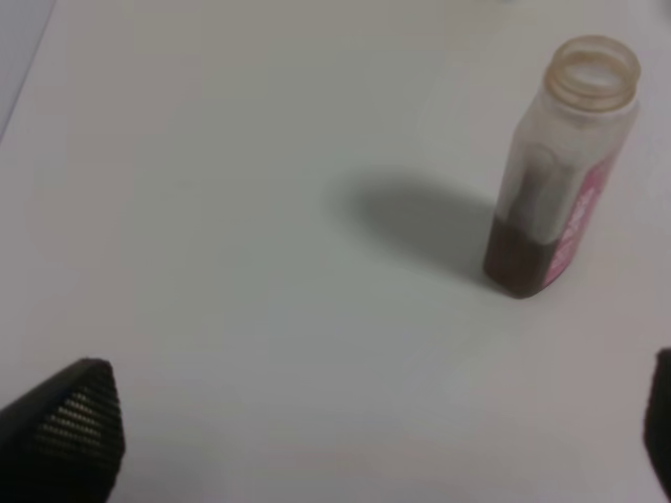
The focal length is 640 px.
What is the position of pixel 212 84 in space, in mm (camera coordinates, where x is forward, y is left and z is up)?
(496, 94, 127)

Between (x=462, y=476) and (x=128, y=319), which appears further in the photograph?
(x=128, y=319)

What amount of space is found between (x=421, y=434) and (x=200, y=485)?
0.107 m

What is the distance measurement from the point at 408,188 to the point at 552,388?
15.6cm

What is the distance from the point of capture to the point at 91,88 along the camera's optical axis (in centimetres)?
50.0

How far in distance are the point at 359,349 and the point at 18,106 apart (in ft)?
1.104

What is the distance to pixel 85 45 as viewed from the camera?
0.535 metres

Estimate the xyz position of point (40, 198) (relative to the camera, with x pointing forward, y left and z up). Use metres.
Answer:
(0.428, 0.195, 0.033)

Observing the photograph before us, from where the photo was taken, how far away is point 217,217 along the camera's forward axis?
40.8cm

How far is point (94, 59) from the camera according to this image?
52.3 centimetres

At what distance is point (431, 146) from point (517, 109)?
72 millimetres

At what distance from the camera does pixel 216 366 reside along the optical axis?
33.8 centimetres

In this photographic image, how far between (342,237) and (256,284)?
6.1 cm

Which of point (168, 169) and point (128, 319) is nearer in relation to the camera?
point (128, 319)

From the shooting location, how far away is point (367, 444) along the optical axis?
306mm

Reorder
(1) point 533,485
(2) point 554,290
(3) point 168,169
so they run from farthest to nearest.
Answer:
(3) point 168,169 > (2) point 554,290 > (1) point 533,485

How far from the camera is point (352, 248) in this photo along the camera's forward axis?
38.5 centimetres

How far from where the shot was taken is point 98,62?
1.706 ft

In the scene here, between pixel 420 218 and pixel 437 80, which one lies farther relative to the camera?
pixel 437 80

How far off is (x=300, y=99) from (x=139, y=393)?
0.821 feet

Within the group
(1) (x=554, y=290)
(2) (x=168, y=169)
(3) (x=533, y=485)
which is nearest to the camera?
(3) (x=533, y=485)

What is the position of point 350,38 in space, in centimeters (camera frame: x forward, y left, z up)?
(52.3, -1.3, 17.1)

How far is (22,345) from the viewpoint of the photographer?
13.93 inches
